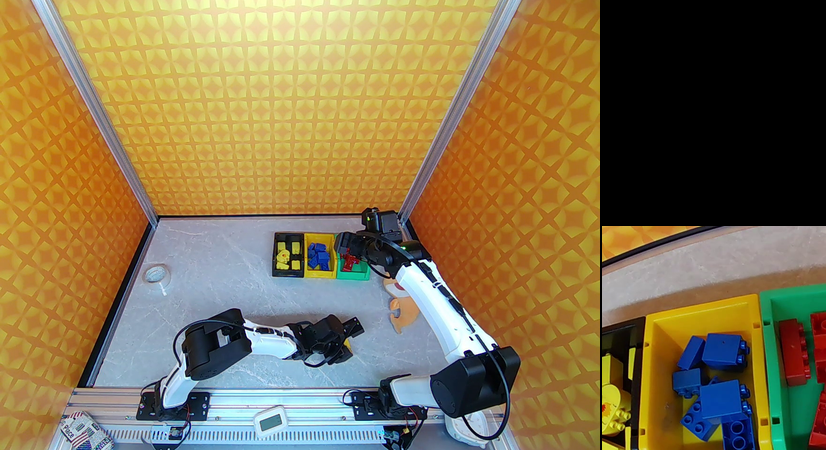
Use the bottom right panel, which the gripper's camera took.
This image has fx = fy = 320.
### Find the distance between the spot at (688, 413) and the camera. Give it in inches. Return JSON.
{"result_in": 13.3}

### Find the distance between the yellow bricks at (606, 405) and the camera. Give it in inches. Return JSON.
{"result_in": 14.3}

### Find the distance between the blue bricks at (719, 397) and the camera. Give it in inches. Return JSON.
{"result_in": 11.7}

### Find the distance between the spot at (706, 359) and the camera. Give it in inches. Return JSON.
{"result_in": 13.5}

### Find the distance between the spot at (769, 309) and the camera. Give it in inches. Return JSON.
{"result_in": 11.6}

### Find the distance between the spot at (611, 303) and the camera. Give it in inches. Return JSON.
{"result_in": 18.8}

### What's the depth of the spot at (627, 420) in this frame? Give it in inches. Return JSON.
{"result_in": 14.8}

